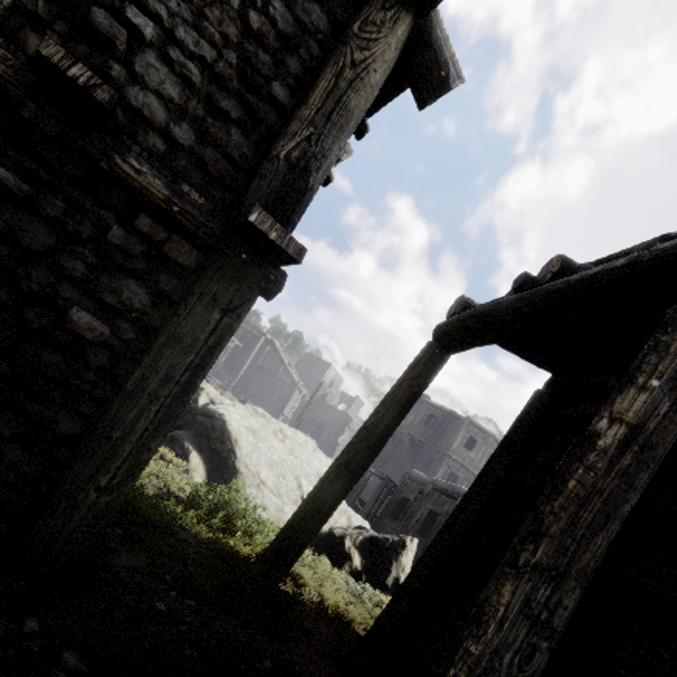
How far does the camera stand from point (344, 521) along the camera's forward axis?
1279 centimetres

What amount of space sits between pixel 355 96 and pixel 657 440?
364 centimetres

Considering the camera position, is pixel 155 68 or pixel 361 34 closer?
pixel 155 68

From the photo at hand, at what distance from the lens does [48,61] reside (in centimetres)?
320

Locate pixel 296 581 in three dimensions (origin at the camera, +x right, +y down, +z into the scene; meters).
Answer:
(-0.68, 3.98, 7.89)

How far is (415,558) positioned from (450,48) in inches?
563

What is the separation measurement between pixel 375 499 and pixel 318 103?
17244mm

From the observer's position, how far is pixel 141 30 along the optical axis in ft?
12.4

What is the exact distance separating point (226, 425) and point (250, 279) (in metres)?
8.29

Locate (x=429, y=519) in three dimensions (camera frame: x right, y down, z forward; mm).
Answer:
(3077, 6157, 16444)

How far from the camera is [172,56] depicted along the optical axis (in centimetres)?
397

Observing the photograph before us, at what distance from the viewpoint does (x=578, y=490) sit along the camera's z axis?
9.09 ft

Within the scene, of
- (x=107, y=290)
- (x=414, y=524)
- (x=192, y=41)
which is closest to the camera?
(x=107, y=290)

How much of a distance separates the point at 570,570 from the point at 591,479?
0.51 m

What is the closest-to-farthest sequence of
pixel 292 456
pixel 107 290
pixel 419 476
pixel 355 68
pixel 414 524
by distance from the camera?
pixel 107 290, pixel 355 68, pixel 292 456, pixel 414 524, pixel 419 476

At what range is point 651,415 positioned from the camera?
286 cm

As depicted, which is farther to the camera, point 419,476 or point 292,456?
point 419,476

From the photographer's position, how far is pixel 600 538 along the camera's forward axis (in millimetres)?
2673

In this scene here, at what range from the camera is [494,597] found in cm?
265

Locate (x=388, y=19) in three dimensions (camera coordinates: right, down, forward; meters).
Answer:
(0.45, -2.90, 4.67)

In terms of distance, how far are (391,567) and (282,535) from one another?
537 cm

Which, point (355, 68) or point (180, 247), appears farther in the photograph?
point (355, 68)

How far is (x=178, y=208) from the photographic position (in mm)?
3878
